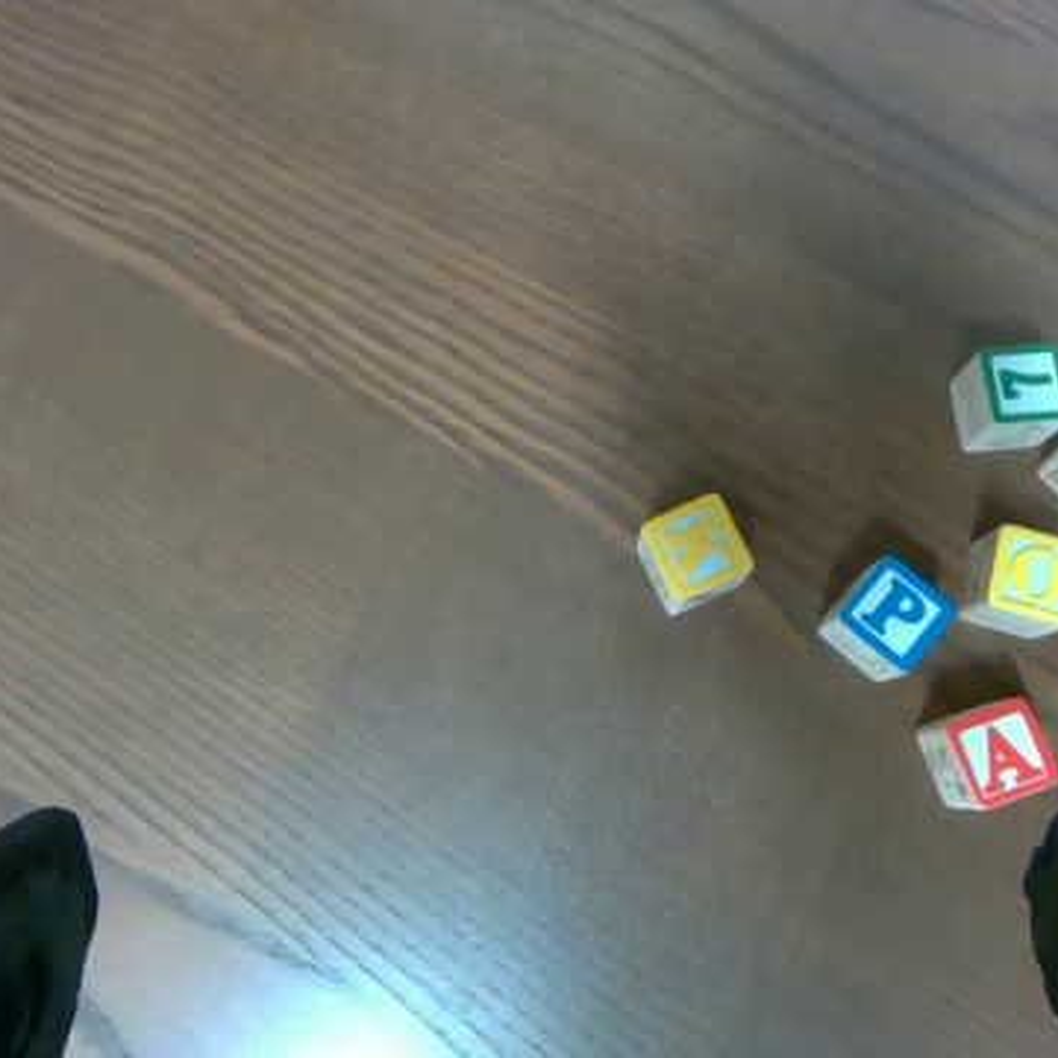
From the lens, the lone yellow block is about 0.33 m away.
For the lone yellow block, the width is 0.03 m.
